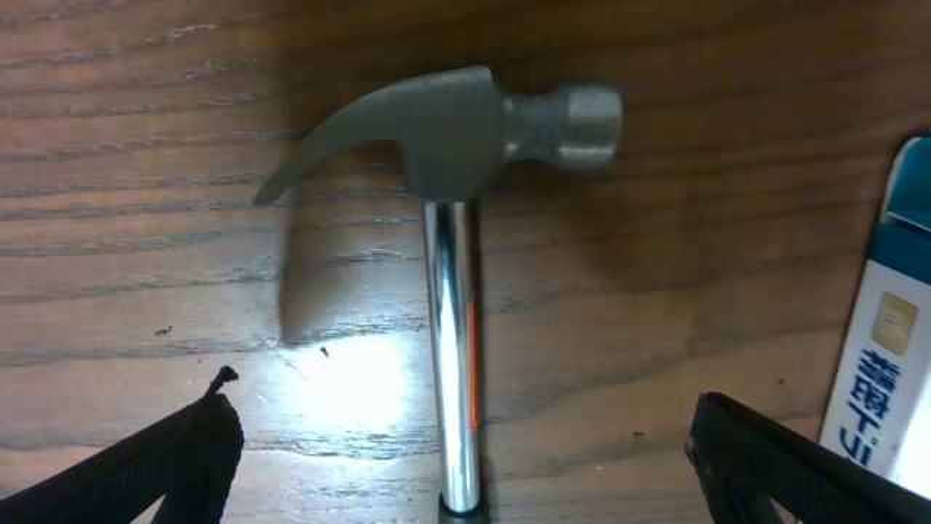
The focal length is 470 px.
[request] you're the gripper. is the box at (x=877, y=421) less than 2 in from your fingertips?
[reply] No.
